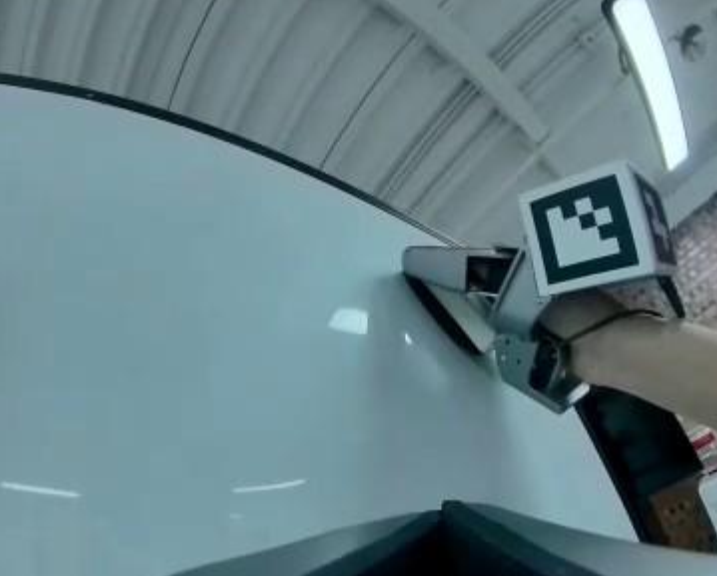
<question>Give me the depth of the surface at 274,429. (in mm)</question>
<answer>130 mm.</answer>
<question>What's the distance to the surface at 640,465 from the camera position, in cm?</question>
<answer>87.3 cm.</answer>
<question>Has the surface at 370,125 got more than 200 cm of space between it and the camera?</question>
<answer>No.</answer>
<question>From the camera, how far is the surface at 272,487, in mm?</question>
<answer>110 mm.</answer>
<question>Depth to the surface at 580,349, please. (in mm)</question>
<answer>160 mm.</answer>
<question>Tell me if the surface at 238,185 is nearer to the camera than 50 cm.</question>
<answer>Yes.</answer>
